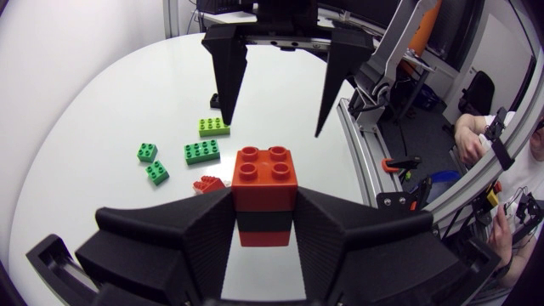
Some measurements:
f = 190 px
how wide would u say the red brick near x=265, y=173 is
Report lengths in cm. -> 3.1 cm
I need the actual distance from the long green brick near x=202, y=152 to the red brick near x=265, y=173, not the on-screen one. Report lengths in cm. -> 26.0 cm
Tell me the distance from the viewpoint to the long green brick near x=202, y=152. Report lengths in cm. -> 33.3 cm
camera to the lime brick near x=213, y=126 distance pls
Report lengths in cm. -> 37.8 cm
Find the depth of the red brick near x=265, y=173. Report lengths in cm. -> 9.7 cm
